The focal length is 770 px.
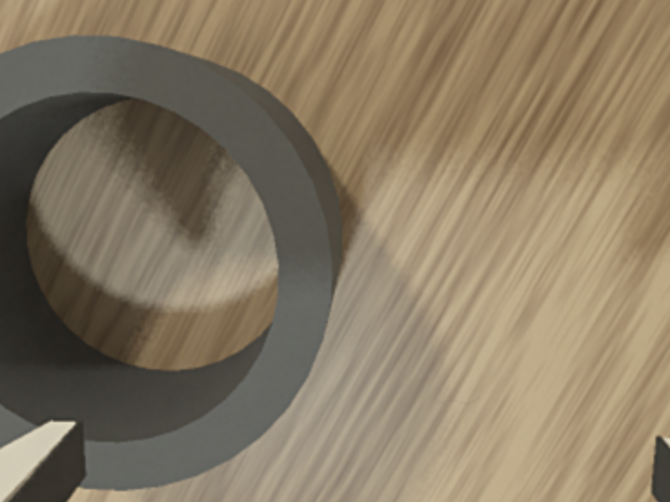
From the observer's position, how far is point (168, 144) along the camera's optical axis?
0.207m

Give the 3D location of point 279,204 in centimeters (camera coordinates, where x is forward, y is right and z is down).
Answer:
(15.9, -1.1, -1.0)

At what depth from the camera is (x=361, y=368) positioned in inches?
8.45

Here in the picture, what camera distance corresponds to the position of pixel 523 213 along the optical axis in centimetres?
20.5

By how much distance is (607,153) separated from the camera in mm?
201

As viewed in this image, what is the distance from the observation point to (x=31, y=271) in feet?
0.701

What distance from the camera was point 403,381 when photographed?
0.704 ft

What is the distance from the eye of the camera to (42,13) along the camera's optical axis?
20.2cm

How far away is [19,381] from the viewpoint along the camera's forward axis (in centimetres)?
18.2

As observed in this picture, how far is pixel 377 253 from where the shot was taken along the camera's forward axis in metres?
0.209
